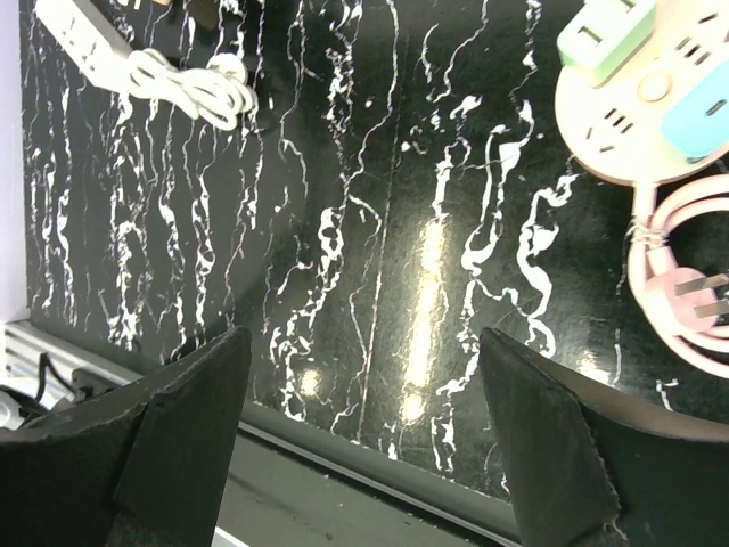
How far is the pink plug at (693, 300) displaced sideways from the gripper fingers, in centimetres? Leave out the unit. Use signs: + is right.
+17.9
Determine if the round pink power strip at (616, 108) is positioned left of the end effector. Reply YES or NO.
NO
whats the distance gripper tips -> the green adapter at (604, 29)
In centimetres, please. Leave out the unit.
18.8
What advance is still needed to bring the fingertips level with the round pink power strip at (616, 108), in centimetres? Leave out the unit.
15.1
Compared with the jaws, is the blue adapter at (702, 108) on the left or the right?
right
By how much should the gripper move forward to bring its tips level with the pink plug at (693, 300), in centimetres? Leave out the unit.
6.4
